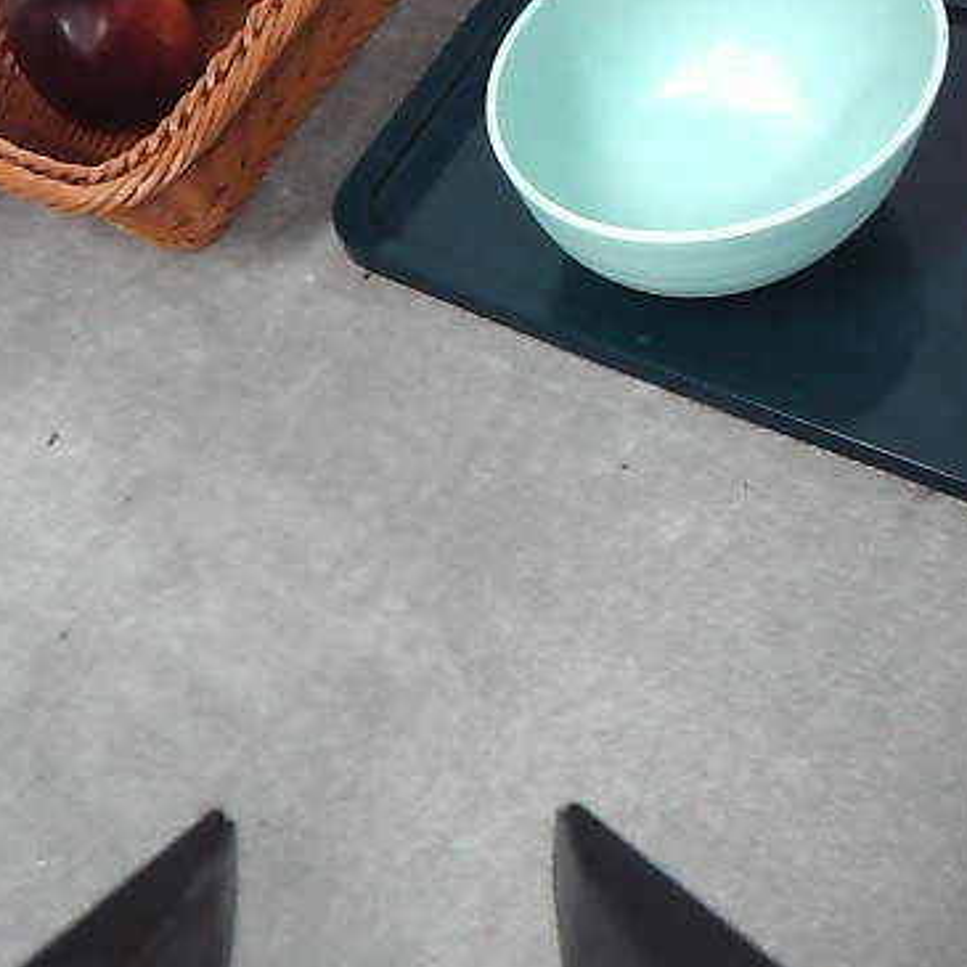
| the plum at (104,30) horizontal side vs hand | left |
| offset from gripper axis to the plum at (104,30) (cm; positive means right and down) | (-9.8, -9.3) |
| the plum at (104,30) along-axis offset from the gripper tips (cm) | 34.5 |
